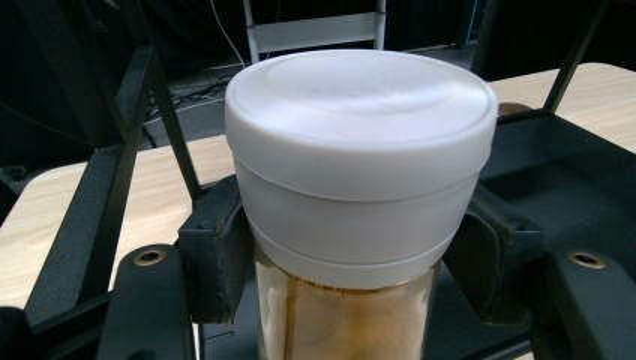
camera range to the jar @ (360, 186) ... 5 centimeters
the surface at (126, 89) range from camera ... 15 centimeters
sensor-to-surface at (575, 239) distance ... 23 centimeters
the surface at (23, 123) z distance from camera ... 128 centimeters
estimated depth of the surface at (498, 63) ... 148 centimeters
